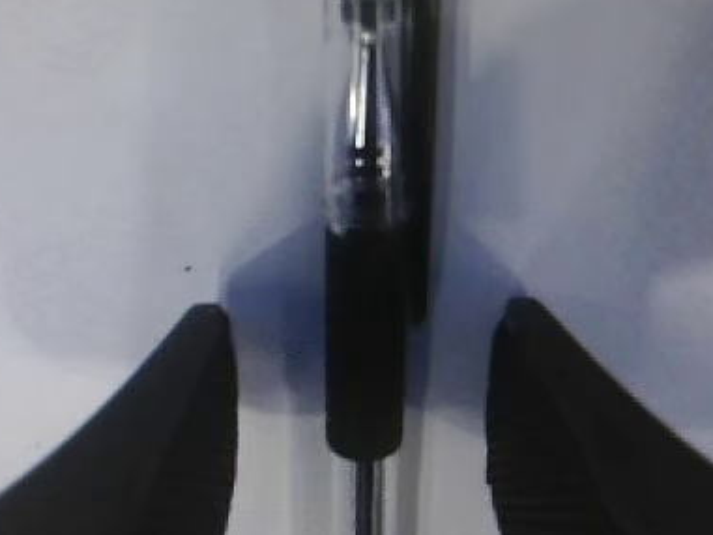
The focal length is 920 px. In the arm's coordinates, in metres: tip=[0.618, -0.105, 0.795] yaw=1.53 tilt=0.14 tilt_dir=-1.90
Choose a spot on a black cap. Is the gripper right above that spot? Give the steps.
Black cap: pixel (369, 191)
Going straight down, the gripper lands at: (356, 329)
Gap right in the picture ~ 0.003 m
Gap up in the picture ~ 0.024 m
Picture right, in the arm's axes = (cos(yaw), sin(yaw)) = (cos(1.53), sin(1.53)) = (0.041, 0.999)
Picture up, in the arm's axes = (-sin(yaw), cos(yaw)) = (-0.999, 0.041)
Move = gap right * picture right + gap up * picture up = 0.003 * (0.041, 0.999) + 0.024 * (-0.999, 0.041) = (-0.024, 0.004) m
Goal = tip + move = (0.618, -0.105) + (-0.024, 0.004) = (0.594, -0.101) m
Distance to move = sqrt((-0.024)**2 + 0.004**2) = 0.024 m
Lined up (within 0.02 m)? 0.024 >= 0.02, so no
